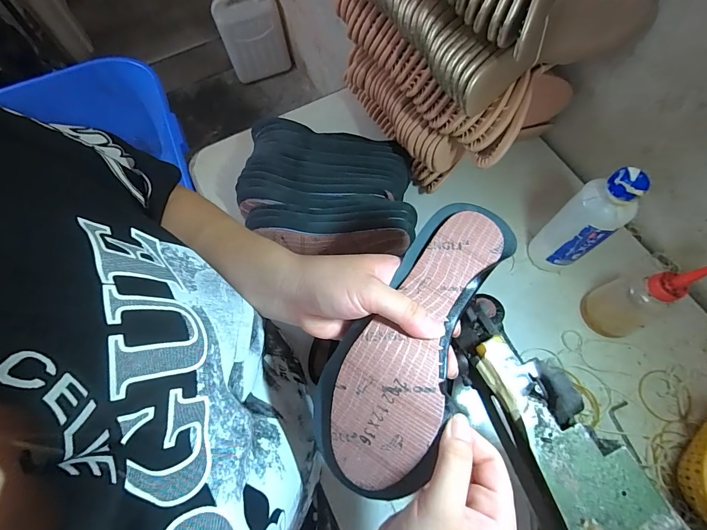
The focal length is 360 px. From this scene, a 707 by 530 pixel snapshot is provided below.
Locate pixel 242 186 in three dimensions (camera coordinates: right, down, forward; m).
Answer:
(-0.155, -0.109, 0.504)

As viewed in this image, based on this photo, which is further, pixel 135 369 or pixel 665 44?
pixel 665 44

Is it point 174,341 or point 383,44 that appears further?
point 383,44

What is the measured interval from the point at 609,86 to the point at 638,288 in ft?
0.81

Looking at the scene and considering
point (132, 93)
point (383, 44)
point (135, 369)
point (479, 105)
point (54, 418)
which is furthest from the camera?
point (132, 93)

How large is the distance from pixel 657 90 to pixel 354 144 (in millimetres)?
349

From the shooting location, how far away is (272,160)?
0.49m

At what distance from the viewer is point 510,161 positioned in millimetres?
580

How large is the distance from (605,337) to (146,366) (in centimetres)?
50.0

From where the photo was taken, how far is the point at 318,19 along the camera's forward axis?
125.8cm

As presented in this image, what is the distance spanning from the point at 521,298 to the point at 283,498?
37.2 cm

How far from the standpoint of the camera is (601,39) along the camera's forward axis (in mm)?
381

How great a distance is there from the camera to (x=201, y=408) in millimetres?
211

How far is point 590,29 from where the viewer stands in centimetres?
37.2

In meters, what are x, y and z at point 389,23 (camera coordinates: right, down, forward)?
(0.041, -0.274, 0.413)

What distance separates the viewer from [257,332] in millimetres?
305

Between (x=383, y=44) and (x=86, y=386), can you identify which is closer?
(x=86, y=386)

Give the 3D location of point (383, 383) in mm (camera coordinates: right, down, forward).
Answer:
(21, 82, 254)

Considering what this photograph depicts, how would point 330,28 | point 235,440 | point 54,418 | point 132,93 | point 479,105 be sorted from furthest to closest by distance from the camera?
1. point 330,28
2. point 132,93
3. point 479,105
4. point 235,440
5. point 54,418

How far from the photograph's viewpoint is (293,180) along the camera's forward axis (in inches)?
18.71

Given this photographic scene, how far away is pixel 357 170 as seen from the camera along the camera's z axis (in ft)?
1.62

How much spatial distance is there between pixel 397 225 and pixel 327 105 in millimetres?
305

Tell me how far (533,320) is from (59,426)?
474 mm
